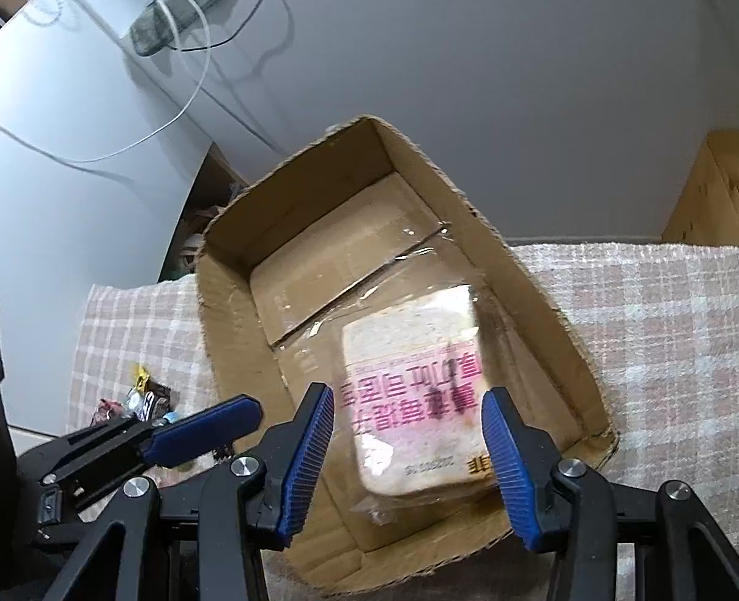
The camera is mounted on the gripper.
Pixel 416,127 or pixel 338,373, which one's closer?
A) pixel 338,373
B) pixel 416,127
A

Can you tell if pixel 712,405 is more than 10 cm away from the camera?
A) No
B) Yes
B

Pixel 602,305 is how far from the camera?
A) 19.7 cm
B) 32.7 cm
A

